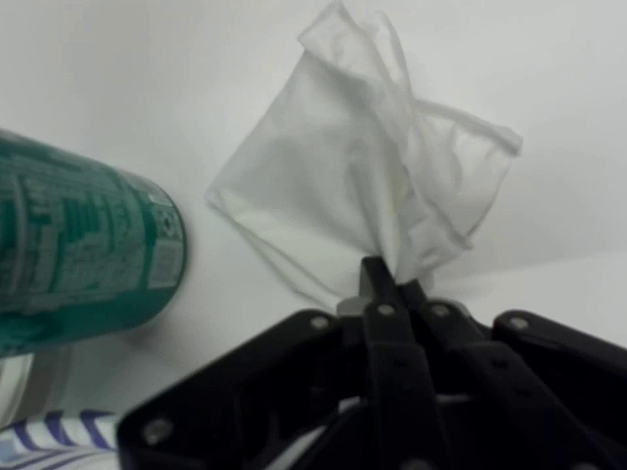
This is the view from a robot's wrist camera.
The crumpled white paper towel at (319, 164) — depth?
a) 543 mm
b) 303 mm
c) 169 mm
c
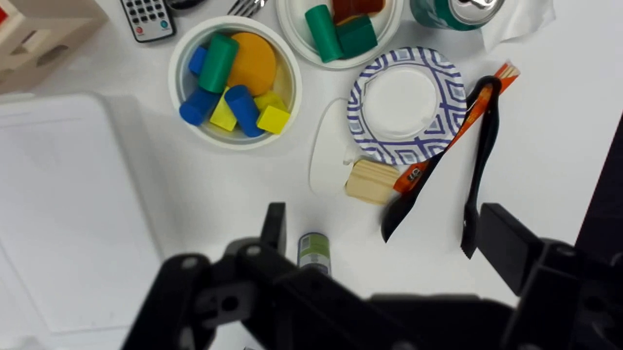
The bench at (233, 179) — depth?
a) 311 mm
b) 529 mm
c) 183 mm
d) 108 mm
b
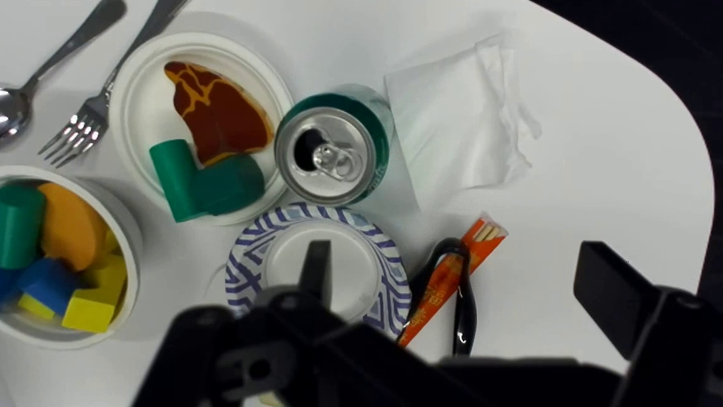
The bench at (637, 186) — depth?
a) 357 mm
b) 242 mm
a
